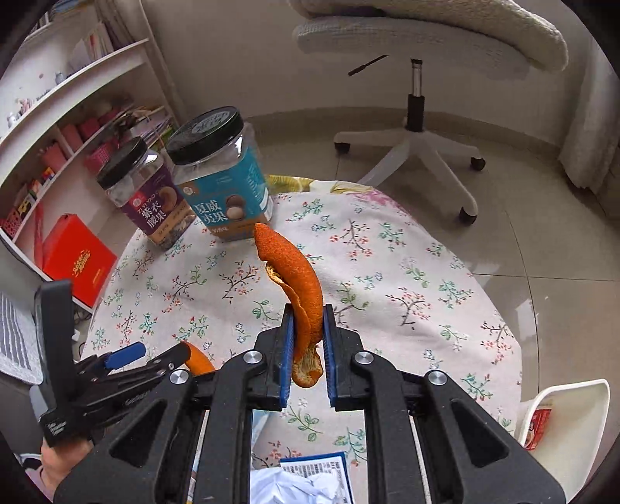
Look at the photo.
Out of the surface at (368, 264) and the surface at (461, 136), which one is the farther away? surface at (461, 136)
Which one is less deep in the scene, the surface at (275, 221) or the surface at (278, 408)? surface at (278, 408)
Depth check: which is nearer the camera, the surface at (273, 138) or the surface at (351, 210)? surface at (351, 210)
camera to the surface at (259, 296) distance pls
In inches, please. Digits only. 10
how far between the surface at (368, 264) and the surface at (461, 136)
In inches, please. Digits only. 40
Can you estimate how far the surface at (273, 138) is from the surface at (275, 221), in inches? Digits only. 35
